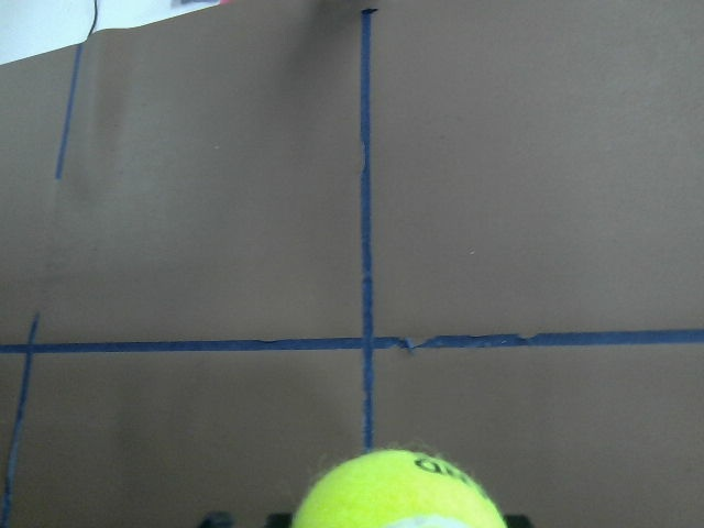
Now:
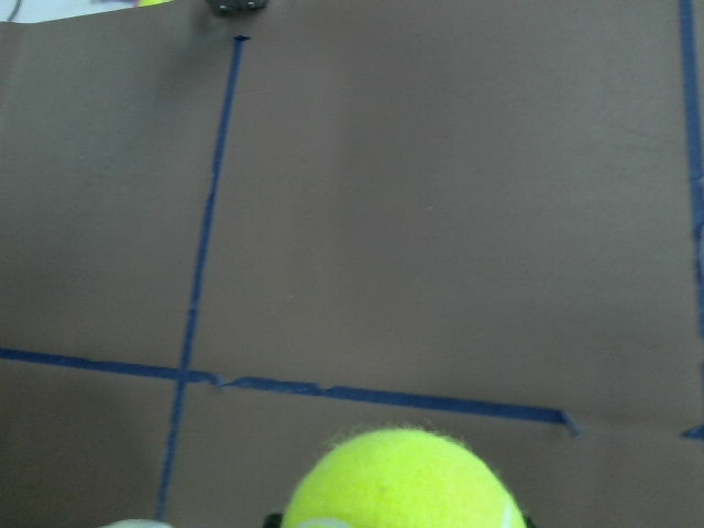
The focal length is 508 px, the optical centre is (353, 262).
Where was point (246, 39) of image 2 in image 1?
[374, 11]
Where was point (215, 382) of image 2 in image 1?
[404, 345]
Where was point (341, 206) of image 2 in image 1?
[510, 158]
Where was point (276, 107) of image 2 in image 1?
[419, 72]
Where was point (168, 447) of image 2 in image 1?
[366, 414]
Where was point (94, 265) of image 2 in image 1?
[251, 249]
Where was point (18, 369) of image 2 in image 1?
[188, 358]
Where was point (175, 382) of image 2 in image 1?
[361, 350]
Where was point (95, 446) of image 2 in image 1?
[286, 422]
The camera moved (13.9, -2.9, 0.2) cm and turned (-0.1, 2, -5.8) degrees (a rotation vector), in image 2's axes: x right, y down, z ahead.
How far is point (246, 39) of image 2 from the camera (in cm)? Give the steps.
Match in image 1: (374, 11)
Lens distortion: small
With the camera's turn undone = (374, 11) rotated by (0.1, -2, 5.8) degrees = (382, 13)
Shift in x = 382 - 246 = 136 px
Pixels from centre = 382 - 353 = 29 px
Depth = (focal length × move right - pixels from centre × move ahead) / shift = (508 × 13.9 - 29 × 0.2) / 136 = (7061.2 - 5.8) / 136 = 7055.4 / 136 = 51.9 cm
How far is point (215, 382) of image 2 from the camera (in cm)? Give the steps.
Match in image 1: (404, 345)
Lens distortion: small
With the camera's turn undone = (404, 345) rotated by (0.1, -2, 5.8) degrees = (378, 348)
Shift in x = 378 - 215 = 163 px
Pixels from centre = 378 - 353 = 25 px
Depth = (focal length × move right - pixels from centre × move ahead) / shift = (508 × 13.9 - 25 × 0.2) / 163 = (7061.2 - 5) / 163 = 7056.2 / 163 = 43.3 cm
